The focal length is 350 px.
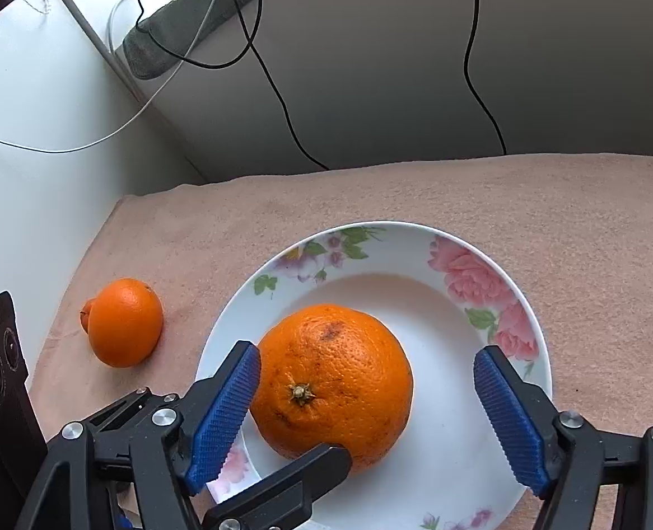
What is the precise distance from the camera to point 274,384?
5.01 inches

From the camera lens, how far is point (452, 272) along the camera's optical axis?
0.159 meters

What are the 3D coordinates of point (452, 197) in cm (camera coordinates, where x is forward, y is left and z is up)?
(21.2, -8.2, 4.4)

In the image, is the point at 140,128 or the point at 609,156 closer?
the point at 609,156

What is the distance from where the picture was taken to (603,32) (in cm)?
18.0

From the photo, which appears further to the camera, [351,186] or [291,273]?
[351,186]

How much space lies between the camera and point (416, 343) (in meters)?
0.168

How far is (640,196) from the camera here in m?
0.147

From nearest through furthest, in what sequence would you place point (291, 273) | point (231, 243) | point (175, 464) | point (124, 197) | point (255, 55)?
1. point (175, 464)
2. point (291, 273)
3. point (231, 243)
4. point (255, 55)
5. point (124, 197)

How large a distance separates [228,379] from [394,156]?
37.4 centimetres

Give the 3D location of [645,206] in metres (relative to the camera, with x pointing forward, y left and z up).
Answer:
(0.143, -0.196, 0.036)

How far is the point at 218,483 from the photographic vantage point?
14.5 centimetres

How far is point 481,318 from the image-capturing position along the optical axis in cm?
14.4

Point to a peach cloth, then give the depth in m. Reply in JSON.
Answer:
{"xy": [643, 269], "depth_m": 0.129}

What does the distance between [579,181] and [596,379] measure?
12.8 centimetres

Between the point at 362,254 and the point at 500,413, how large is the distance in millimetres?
120

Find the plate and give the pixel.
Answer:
[508, 465]

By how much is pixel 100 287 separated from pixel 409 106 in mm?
424

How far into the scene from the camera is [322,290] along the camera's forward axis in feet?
0.648
